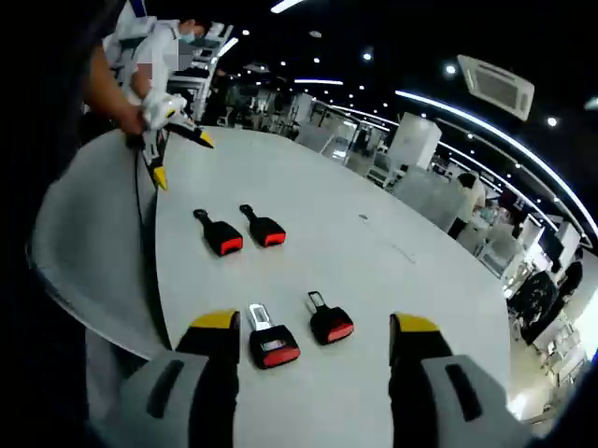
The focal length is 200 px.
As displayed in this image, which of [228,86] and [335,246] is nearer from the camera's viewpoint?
[335,246]

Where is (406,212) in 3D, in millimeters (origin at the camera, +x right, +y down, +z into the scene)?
(533, -86, 941)

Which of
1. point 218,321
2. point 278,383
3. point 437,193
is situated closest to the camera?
point 218,321

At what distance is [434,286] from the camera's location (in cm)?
37.3

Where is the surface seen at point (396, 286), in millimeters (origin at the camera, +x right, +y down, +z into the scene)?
(192, 121, 374)

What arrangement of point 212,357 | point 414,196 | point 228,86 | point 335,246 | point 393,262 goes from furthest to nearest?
1. point 228,86
2. point 414,196
3. point 335,246
4. point 393,262
5. point 212,357

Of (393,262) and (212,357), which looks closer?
(212,357)

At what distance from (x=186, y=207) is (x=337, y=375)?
559 mm

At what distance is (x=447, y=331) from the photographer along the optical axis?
0.247 meters

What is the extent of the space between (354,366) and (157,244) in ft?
1.528

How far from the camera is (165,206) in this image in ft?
1.573

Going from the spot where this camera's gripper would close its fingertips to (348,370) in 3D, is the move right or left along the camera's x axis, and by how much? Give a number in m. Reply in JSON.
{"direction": "right", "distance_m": 0.052}

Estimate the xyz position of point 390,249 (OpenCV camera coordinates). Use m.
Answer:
(0.244, 0.060, 0.531)

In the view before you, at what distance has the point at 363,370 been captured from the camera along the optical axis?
20.1 centimetres

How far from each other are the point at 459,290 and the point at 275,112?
5.889 m

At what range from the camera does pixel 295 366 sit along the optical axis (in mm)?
205

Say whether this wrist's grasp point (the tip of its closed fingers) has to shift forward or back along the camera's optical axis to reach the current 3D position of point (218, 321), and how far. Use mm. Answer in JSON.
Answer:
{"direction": "back", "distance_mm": 38}

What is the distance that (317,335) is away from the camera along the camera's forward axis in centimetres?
24.9

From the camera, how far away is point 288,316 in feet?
0.936

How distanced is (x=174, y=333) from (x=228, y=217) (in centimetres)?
38.3

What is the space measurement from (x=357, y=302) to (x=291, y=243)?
0.247 metres

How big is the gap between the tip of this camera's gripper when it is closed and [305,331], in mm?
162

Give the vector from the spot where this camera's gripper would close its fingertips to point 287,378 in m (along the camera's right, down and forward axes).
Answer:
(-0.026, 0.118, 0.061)

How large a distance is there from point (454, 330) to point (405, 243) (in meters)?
0.368

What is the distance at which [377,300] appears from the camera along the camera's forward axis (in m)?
0.334

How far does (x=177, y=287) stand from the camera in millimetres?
300

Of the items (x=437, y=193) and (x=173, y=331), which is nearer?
(x=173, y=331)
